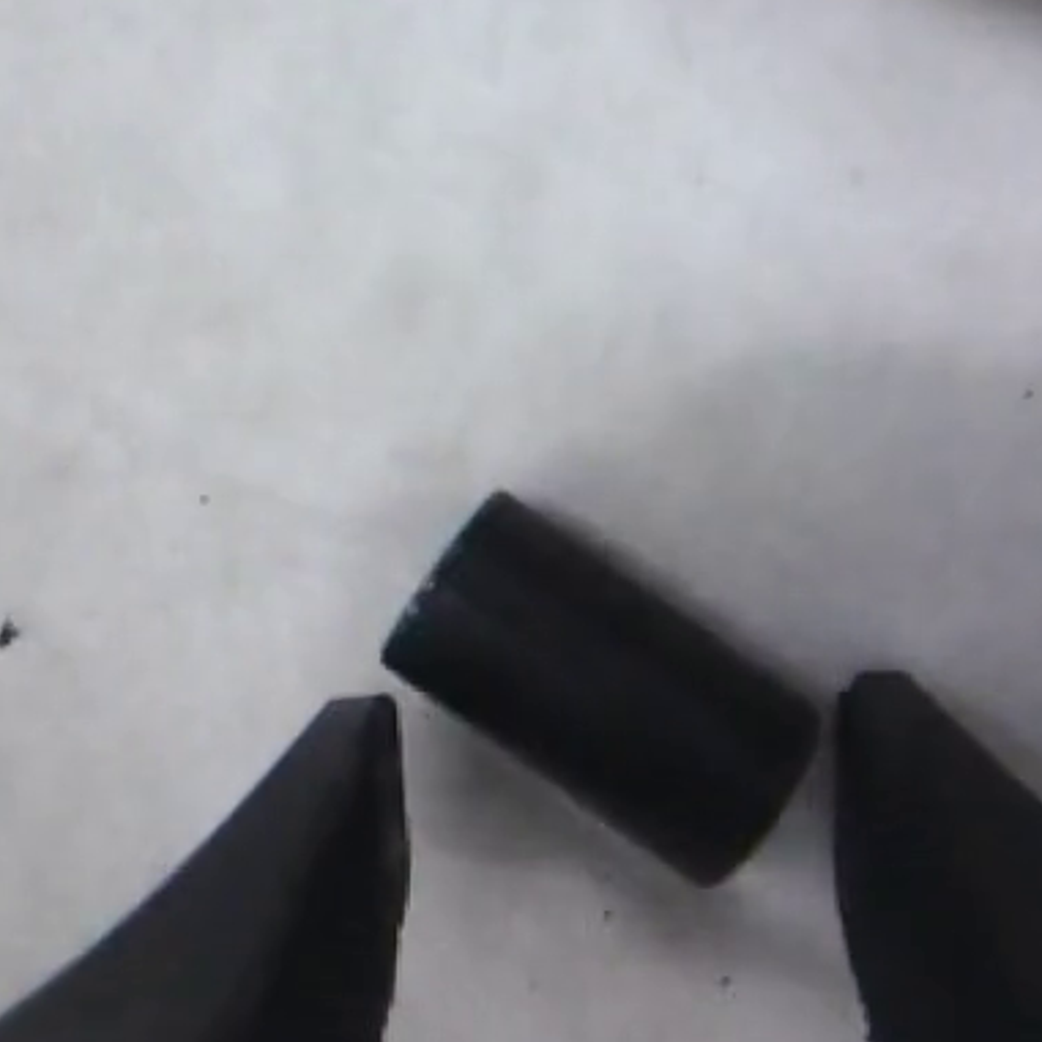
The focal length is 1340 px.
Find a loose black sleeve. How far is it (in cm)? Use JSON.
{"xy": [608, 687], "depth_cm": 11.2}
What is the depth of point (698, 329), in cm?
11.7
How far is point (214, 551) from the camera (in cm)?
12.9
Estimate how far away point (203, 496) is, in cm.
12.8
